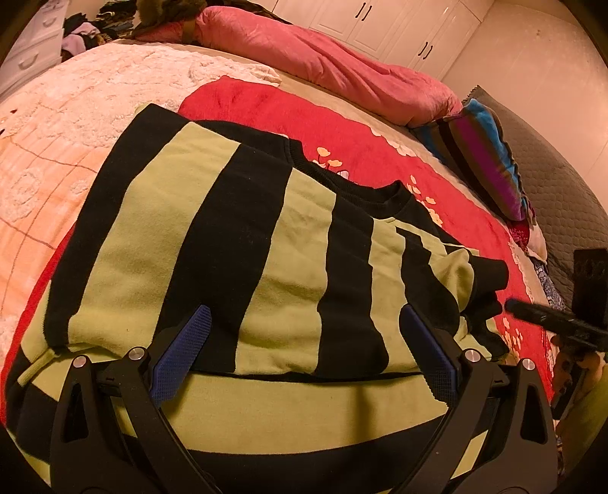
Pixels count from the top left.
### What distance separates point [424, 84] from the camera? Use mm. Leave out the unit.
577

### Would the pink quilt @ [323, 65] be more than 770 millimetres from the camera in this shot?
Nope

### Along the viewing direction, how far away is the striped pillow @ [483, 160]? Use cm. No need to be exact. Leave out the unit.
56

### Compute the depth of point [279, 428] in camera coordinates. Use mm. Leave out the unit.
87

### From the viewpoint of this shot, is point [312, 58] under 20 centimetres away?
Nope

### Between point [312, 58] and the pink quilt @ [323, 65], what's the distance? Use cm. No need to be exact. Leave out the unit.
4

